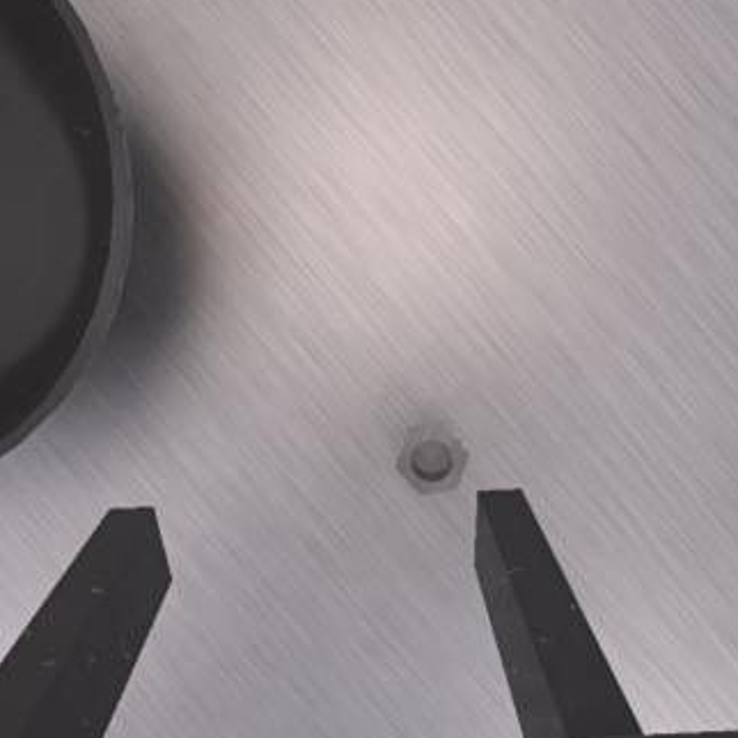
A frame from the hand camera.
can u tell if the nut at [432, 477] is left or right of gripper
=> Right
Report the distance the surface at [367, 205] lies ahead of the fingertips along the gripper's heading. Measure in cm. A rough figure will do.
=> 6 centimetres
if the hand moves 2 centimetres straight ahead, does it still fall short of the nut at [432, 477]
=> Yep
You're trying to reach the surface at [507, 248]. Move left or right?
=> Right
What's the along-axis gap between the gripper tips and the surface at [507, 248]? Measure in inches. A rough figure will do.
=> 2 inches
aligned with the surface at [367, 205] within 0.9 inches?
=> Nope
